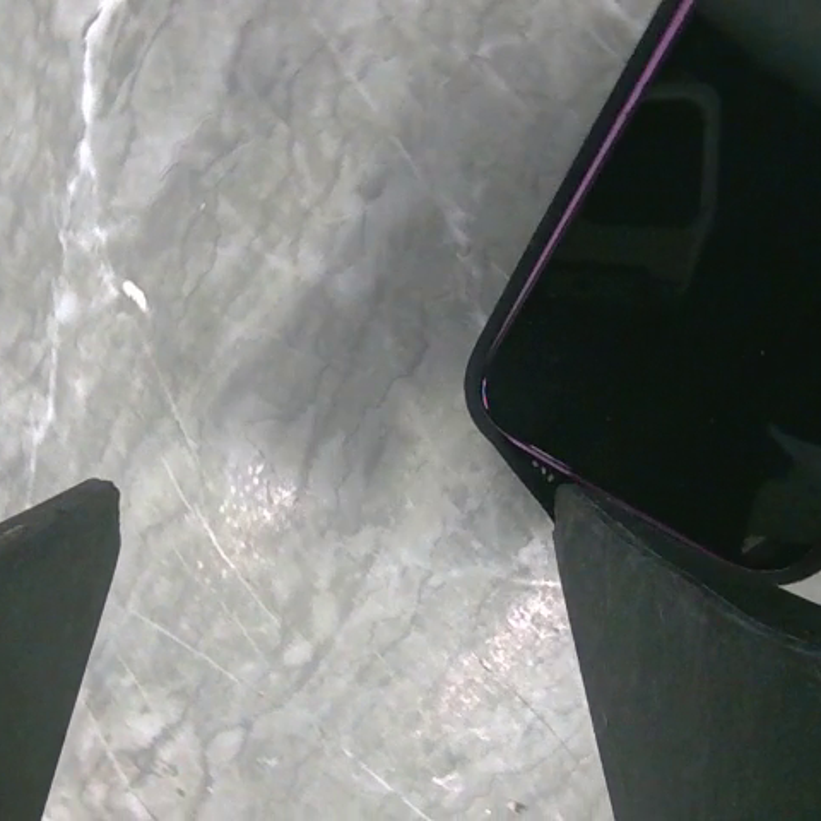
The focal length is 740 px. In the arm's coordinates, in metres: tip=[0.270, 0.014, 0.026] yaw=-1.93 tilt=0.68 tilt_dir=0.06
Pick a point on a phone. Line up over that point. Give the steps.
Phone: at (767, 315)
Going straight down, the gripper lands at: (361, 470)
Offset right in the image ~ 0.076 m
Offset up in the image ~ 0.038 m
Image right, in the arm's axes = (cos(yaw), sin(yaw)) = (cos(-1.93), sin(-1.93)) = (-0.352, -0.936)
Image up, in the arm's axes = (-sin(yaw), cos(yaw)) = (0.936, -0.352)
Move = offset right * image right + offset up * image up = 0.076 * (-0.352, -0.936) + 0.038 * (0.936, -0.352) = (0.009, -0.085) m
Goal = tip + move = (0.270, 0.014) + (0.009, -0.085) = (0.279, -0.071) m
Distance to move = sqrt(0.009**2 + (-0.085)**2) = 0.085 m
Lined up before the move (within 0.02 m)? 0.085 >= 0.02, so no
